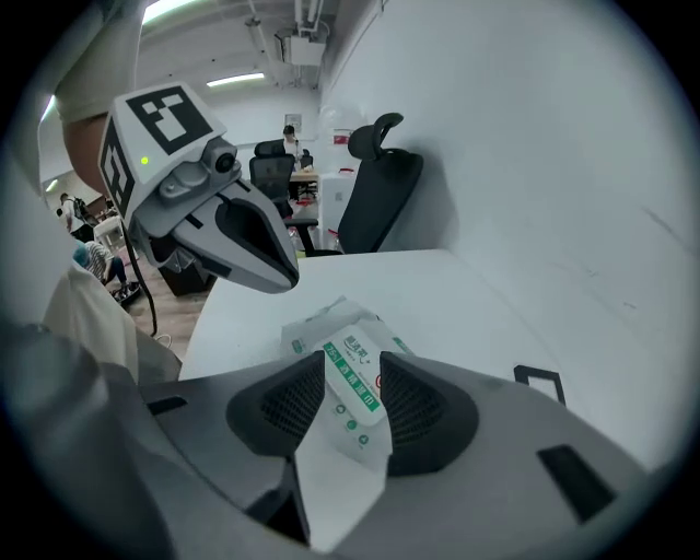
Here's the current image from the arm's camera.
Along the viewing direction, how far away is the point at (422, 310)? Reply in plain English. I'd estimate 28.1 cm.
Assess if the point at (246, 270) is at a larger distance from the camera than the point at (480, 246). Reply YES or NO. NO
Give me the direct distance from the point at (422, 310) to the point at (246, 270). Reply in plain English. The distance is about 27.5 cm.
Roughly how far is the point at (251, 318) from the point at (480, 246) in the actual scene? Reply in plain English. That's roughly 52.9 cm.
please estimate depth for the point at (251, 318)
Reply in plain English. The camera is 23.4 cm from the point at (251, 318).
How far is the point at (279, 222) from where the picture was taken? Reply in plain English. About 15.6 cm.
